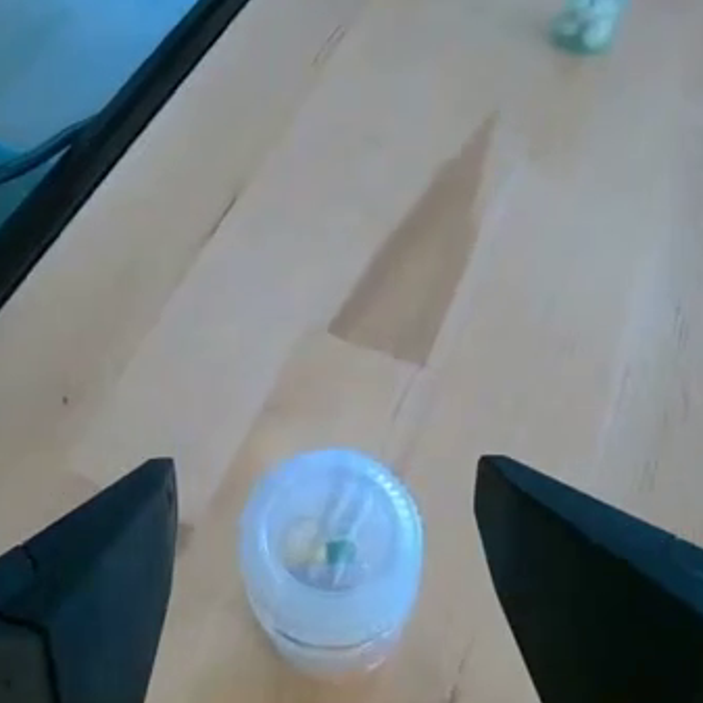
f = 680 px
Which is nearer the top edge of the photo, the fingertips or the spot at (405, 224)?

the spot at (405, 224)

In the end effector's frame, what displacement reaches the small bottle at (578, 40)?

10.7 cm to the right, 8.4 cm up, 19.5 cm forward

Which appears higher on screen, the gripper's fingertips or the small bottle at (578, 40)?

the small bottle at (578, 40)

